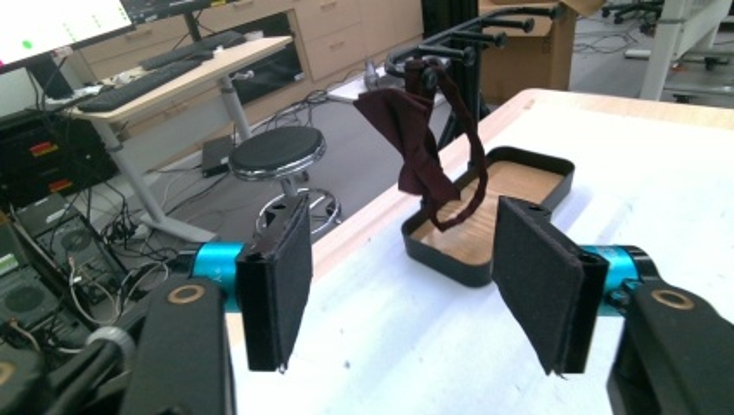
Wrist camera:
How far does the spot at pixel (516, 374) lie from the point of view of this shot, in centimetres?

26.9 centimetres

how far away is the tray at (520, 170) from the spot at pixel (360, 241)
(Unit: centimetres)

21.1 centimetres

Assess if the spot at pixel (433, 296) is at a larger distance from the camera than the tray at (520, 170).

nope

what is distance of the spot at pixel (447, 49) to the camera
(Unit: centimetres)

28.9 centimetres

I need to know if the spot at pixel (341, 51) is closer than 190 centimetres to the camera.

nope

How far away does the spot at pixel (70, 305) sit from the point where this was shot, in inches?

45.9 inches

